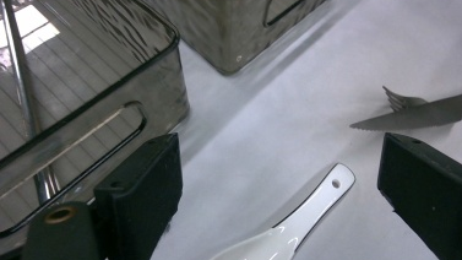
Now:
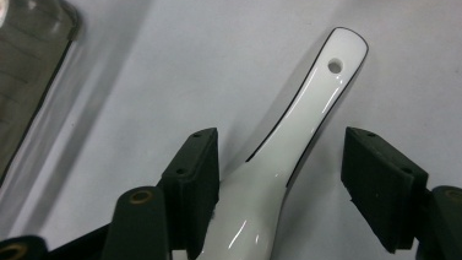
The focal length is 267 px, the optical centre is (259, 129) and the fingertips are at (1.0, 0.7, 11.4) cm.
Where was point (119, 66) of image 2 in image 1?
[202, 146]
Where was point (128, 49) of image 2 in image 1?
[211, 137]
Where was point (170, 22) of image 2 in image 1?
[242, 130]
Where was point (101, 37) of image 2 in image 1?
[196, 125]
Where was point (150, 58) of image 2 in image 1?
[223, 147]
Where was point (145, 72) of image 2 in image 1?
[217, 154]
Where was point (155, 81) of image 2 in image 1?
[222, 161]
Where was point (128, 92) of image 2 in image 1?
[202, 163]
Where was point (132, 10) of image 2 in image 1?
[221, 116]
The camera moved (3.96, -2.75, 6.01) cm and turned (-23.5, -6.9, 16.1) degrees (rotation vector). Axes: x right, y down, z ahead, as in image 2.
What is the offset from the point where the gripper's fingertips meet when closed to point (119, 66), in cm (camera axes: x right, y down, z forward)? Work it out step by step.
In image 1: (202, 146)
Lens distortion: small
Without the rotation = (202, 146) rotated by (23.5, 6.9, -16.1) degrees = (224, 46)
Shift in x = 224 - 119 = 105 px
Pixels from centre = 224 - 259 = -35 px
Depth = (focal length × move right - pixels from centre × move ahead) / shift = (267 × 3.96 - (-35) × 6.01) / 105 = (1057.32 - (-210.35)) / 105 = 1267.67 / 105 = 12.1 cm
Right of the camera = (x - centre x) × depth / focal length = (119 - 259) × 12.1 / 267 = -6.3 cm
Down from the camera = (y - centre y) × depth / focal length = (66 - 129) × 12.1 / 267 = -2.9 cm
From the fingertips = (right, down, depth) - fingertips = (-6.3, -2.9, 12.1) - (1.0, 0.7, 11.4) = (-7.3, -3.6, 0.7) cm
If I closed now, would that point be between the fingertips? no
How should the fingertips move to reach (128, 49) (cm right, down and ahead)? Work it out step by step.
In image 1: (211, 137)
Lens distortion: small
Without the rotation = (211, 137) rotated by (23.5, 6.9, -16.1) degrees = (230, 34)
Shift in x = 230 - 128 = 102 px
Pixels from centre = 230 - 259 = -29 px
Depth = (focal length × move right - pixels from centre × move ahead) / shift = (267 × 3.96 - (-29) × 6.01) / 102 = (1057.32 - (-174.29)) / 102 = 1231.61 / 102 = 12.1 cm
Right of the camera = (x - centre x) × depth / focal length = (128 - 259) × 12.1 / 267 = -5.9 cm
Down from the camera = (y - centre y) × depth / focal length = (49 - 129) × 12.1 / 267 = -3.6 cm
From the fingertips = (right, down, depth) - fingertips = (-5.9, -3.6, 12.1) - (1.0, 0.7, 11.4) = (-6.9, -4.3, 0.7) cm
If I closed now, would that point be between the fingertips? no
